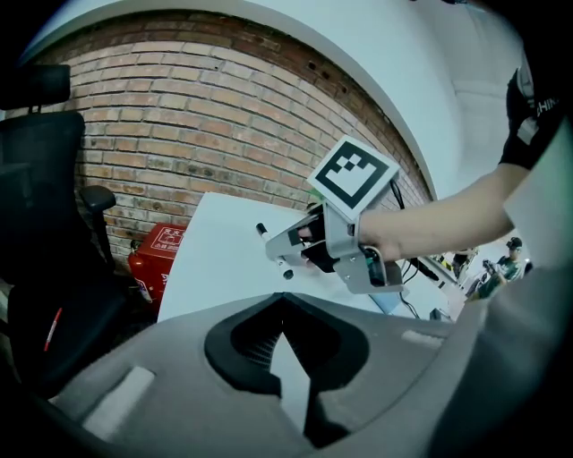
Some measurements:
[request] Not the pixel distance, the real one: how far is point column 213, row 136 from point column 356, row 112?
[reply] Just about 697 mm.
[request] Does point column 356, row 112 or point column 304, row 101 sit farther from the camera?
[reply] It would be point column 356, row 112.
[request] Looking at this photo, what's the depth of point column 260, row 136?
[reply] Roughly 471 mm.
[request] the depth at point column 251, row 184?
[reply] About 551 mm from the camera.
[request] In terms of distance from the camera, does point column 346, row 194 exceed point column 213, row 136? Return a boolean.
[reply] false
